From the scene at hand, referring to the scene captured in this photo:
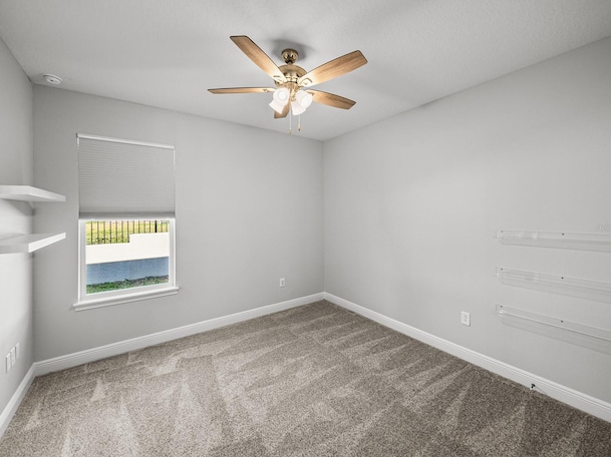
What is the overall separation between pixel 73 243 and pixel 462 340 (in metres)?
3.83

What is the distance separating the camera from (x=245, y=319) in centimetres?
366

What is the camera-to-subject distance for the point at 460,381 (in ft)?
7.58

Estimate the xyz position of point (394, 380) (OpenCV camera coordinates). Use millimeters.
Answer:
(762, 1295, 2346)

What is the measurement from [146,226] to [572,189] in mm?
3869

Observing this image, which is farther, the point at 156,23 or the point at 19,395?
the point at 19,395

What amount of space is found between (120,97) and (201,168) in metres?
0.98

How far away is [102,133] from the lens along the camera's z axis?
274 cm

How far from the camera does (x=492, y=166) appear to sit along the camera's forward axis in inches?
95.0

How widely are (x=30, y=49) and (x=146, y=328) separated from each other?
2.56 meters

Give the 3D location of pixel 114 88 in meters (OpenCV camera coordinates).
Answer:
(-1.74, -1.28, 2.57)

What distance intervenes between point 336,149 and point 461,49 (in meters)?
2.26

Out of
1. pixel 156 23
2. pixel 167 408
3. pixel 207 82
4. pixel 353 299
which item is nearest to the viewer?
pixel 156 23

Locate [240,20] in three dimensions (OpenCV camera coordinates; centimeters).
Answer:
(-39, -126, 169)

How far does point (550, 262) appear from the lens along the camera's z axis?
2099 mm

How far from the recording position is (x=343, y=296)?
4.10m

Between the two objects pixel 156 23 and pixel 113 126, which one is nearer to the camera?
pixel 156 23

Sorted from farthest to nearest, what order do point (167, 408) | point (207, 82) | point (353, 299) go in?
point (353, 299)
point (207, 82)
point (167, 408)

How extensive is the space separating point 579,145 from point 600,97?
1.06ft

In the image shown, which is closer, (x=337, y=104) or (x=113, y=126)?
(x=337, y=104)

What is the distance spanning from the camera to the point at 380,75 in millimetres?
2328

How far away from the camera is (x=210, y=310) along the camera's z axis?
3413mm

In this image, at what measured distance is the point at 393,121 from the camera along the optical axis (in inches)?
128
